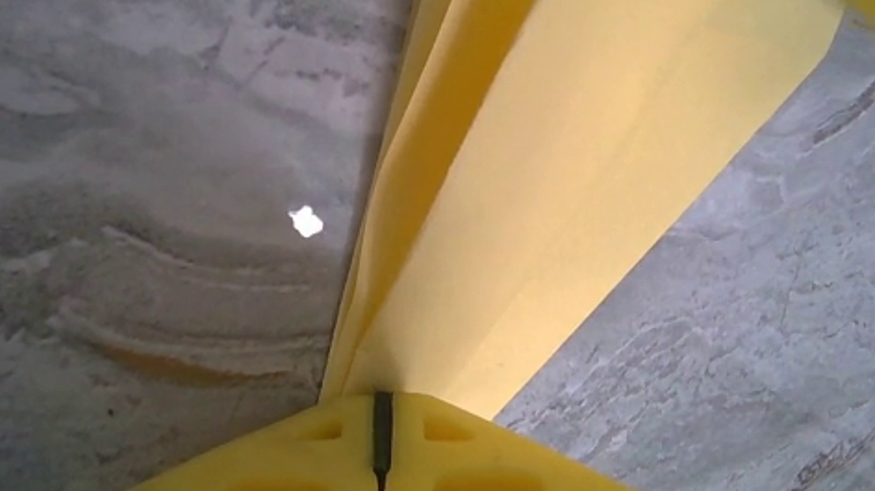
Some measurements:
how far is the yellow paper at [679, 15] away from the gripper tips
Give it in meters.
roughly 0.067 m
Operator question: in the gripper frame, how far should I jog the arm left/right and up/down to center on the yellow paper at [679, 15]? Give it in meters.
right: 0.038 m, up: 0.049 m
